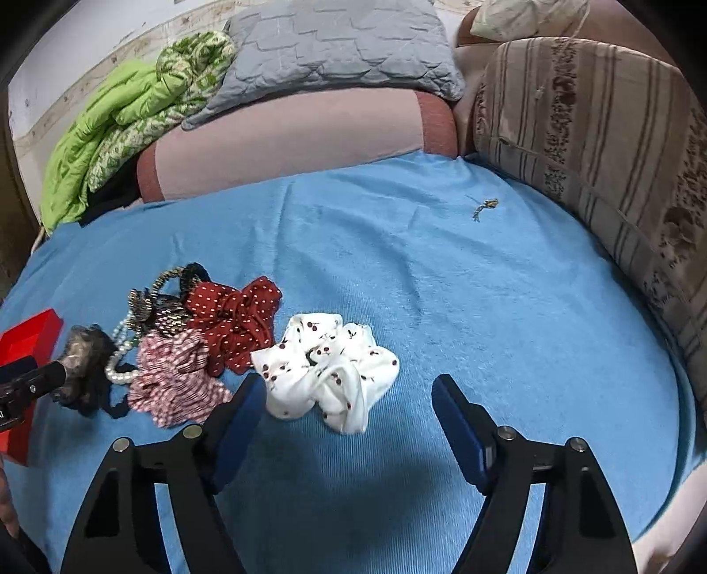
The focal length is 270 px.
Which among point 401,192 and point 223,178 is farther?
point 223,178

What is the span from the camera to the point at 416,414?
15.8 centimetres

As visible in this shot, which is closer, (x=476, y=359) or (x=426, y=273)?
(x=476, y=359)

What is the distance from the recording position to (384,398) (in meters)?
0.168

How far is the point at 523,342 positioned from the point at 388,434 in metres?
0.132

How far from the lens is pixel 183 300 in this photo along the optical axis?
19.8 cm

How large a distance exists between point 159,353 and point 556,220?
1.627ft

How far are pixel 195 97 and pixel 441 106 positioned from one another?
1.867 feet

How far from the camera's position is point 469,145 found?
523mm

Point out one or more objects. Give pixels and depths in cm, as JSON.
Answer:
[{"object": "white scrunchie", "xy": [329, 367], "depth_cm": 13.8}]

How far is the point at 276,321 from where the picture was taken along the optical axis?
225mm

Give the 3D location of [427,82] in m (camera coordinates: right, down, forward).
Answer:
(0.184, -0.516, 0.452)

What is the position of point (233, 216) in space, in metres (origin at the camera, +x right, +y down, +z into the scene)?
(-0.180, -0.137, 0.380)

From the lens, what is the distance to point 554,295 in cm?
21.8

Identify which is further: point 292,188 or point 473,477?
point 292,188

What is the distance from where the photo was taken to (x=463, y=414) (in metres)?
0.082

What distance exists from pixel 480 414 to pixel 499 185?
18.31 inches

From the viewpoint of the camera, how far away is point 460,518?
0.107 metres
